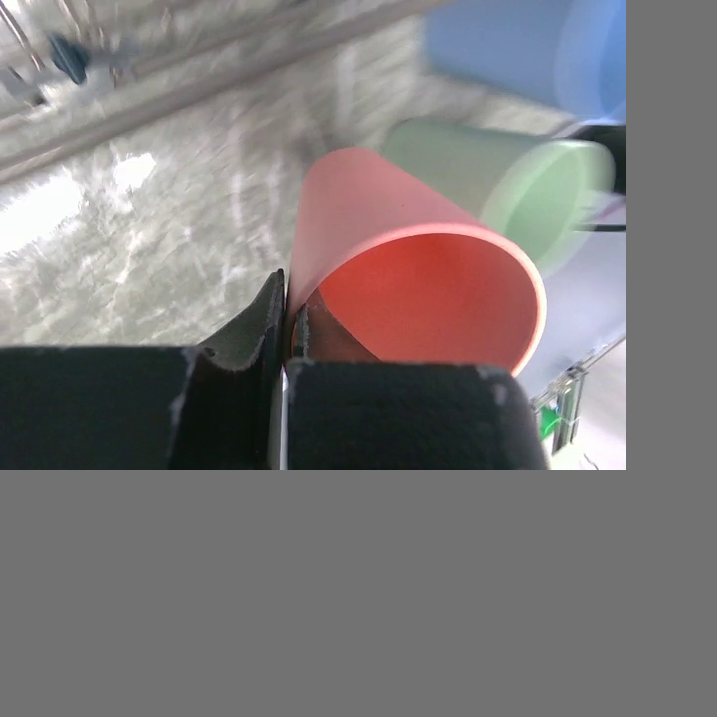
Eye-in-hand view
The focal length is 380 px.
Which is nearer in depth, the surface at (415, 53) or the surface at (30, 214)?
surface at (30, 214)
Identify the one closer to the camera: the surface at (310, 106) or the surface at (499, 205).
surface at (499, 205)
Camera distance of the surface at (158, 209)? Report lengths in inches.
9.8
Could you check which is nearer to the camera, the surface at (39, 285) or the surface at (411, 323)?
surface at (411, 323)
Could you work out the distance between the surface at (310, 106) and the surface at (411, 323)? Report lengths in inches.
6.5
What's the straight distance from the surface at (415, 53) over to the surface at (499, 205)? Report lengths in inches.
5.8
